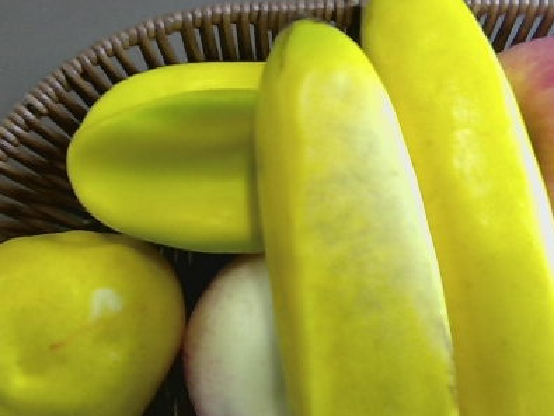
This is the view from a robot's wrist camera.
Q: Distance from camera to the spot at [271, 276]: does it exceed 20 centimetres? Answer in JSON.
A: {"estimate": false}
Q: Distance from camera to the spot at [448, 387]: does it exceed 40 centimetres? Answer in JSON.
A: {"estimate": false}
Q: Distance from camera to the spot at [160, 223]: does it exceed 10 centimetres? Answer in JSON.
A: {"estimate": true}
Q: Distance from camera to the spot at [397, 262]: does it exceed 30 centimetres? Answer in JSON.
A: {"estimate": false}
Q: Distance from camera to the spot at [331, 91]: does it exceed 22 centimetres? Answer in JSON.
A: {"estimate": false}
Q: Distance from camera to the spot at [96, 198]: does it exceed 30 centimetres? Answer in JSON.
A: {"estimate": false}
